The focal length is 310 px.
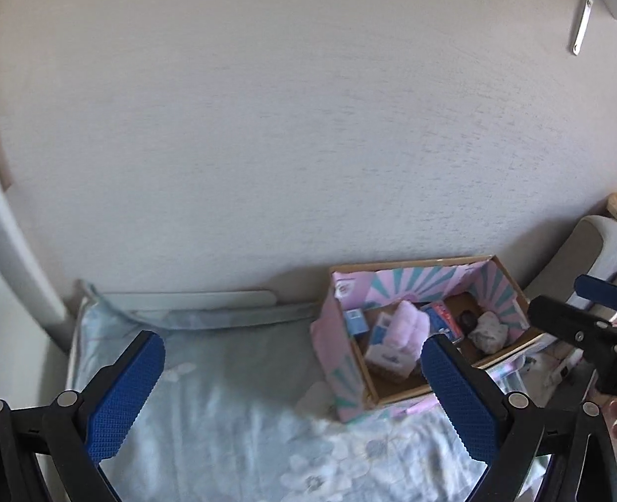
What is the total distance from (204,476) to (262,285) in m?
0.26

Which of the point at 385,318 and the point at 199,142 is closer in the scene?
the point at 199,142

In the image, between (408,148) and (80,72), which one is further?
(408,148)

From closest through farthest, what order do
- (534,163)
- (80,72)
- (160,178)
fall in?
1. (80,72)
2. (160,178)
3. (534,163)

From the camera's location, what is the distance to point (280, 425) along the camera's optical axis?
0.33 metres

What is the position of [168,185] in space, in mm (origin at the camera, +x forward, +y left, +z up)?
(272, 136, 65)

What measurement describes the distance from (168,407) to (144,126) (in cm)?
32.1

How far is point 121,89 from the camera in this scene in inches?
7.59

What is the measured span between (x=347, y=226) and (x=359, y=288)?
0.09 meters

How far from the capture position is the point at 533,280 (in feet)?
2.02

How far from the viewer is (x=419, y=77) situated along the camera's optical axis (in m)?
0.25

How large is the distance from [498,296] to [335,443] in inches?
13.90

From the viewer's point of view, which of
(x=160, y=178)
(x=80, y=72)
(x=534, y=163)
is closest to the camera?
(x=80, y=72)

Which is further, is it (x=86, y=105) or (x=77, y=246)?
(x=77, y=246)

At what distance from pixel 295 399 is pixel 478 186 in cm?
37.8

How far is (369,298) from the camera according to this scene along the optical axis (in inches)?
16.88

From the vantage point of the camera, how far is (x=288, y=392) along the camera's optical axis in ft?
1.19

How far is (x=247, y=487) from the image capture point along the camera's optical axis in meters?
0.27

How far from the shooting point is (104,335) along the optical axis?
1.148 ft

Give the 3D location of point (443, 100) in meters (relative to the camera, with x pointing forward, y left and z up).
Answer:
(0.275, -0.145, 0.160)

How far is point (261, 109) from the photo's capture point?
245 millimetres

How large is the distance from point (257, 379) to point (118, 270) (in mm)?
227

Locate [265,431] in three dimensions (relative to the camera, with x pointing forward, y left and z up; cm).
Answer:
(32.1, 5.0, -21.8)
